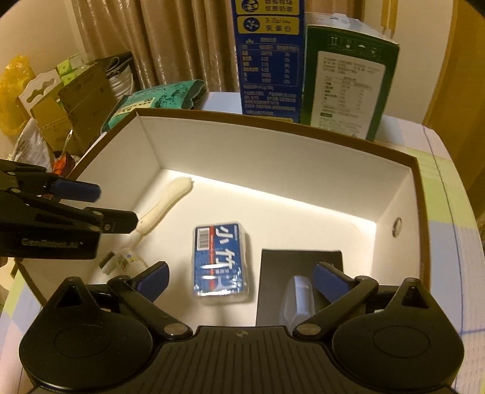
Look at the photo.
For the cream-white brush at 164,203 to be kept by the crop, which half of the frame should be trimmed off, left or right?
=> Right.
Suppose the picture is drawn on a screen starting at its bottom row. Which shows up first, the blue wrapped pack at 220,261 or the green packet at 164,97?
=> The blue wrapped pack.
